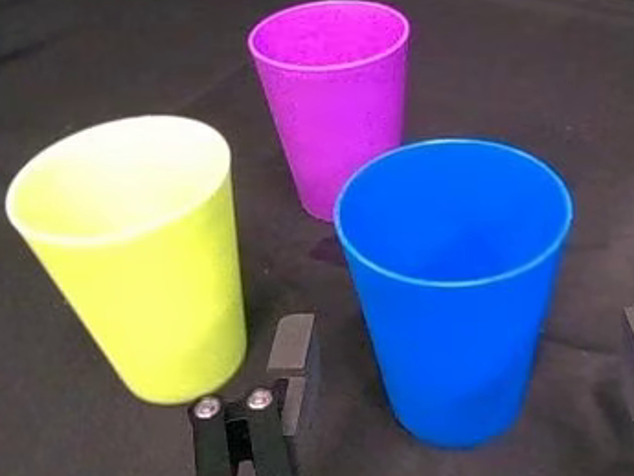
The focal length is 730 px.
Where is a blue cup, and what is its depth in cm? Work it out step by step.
Location: (454, 226)
Endpoints: (431, 142), (516, 414)
Size in the image = sqrt((516 - 431)^2 + (414 - 142)^2) = 285 px
Physical size: about 8.9 cm
Distance = focal length * physical size / size in the image = 730 * 8.9 / 285 = 22.8 cm
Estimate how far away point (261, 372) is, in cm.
25.4
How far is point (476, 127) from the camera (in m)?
0.379
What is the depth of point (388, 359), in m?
0.206
